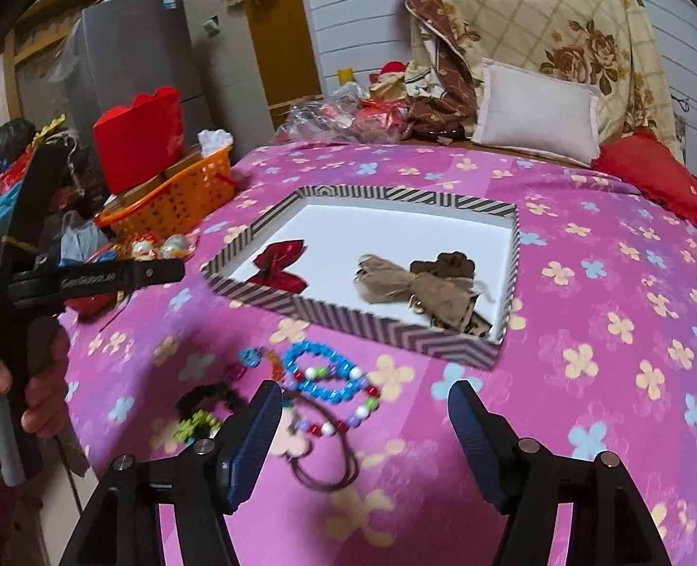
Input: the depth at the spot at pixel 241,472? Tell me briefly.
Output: The spot at pixel 241,472 has a depth from the camera of 2.7 in.
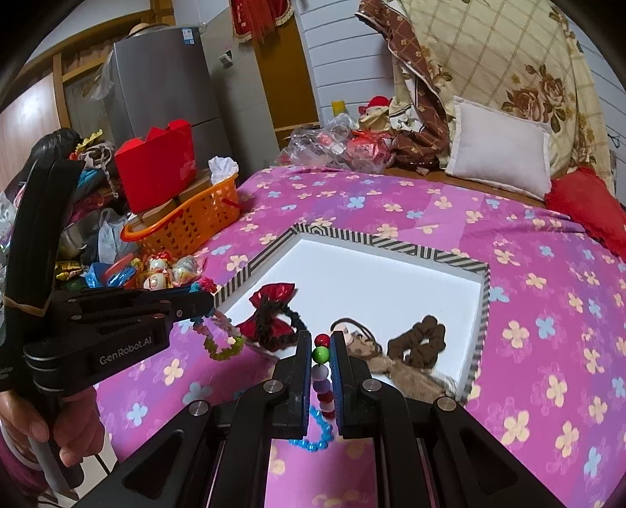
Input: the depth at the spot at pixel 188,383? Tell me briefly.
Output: The spot at pixel 188,383 has a depth from the camera of 10.2 in.
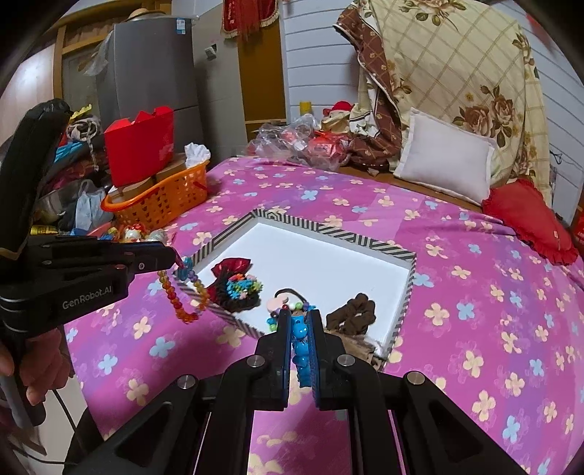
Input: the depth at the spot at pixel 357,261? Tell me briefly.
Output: The spot at pixel 357,261 has a depth from the camera of 14.5 in.
